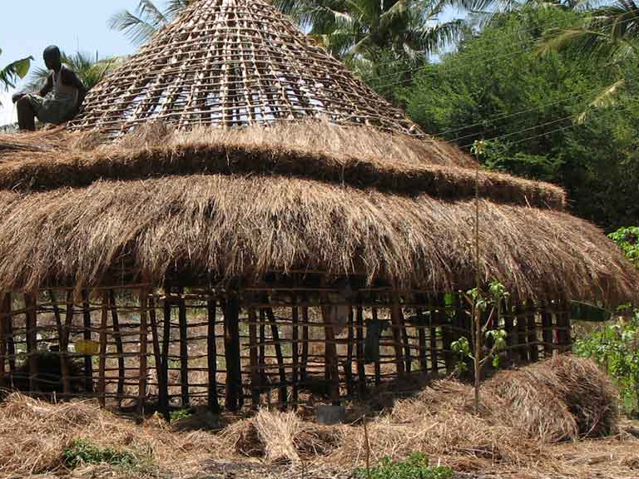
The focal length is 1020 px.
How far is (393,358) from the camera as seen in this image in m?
10.1

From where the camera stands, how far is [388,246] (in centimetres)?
878

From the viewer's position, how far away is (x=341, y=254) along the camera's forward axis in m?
8.46

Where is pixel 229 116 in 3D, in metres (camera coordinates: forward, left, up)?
(10.38, 0.92, 1.27)

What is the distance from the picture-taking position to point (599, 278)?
34.3 ft

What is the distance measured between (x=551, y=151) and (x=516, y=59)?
2525 mm

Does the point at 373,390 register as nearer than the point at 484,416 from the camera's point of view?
No

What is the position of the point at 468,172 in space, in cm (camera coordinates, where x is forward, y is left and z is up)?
(1063, -151, 69)

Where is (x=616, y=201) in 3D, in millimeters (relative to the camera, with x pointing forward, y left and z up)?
(24664, -6898, 894)

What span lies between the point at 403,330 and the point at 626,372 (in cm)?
241

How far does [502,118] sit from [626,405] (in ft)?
49.0

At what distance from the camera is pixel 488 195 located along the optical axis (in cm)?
1078

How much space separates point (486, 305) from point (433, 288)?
53cm

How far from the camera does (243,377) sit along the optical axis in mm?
15205

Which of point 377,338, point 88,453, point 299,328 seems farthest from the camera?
point 299,328

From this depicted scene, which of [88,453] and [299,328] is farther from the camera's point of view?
[299,328]

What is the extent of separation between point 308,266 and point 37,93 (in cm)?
465

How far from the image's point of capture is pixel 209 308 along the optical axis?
9916mm

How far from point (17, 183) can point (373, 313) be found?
12.0 ft

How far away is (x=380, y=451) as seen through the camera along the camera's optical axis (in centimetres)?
701

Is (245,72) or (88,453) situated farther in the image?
(245,72)

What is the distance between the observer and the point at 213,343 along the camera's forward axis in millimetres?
9810

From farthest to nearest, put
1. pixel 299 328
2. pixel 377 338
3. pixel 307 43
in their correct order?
pixel 299 328 > pixel 307 43 > pixel 377 338
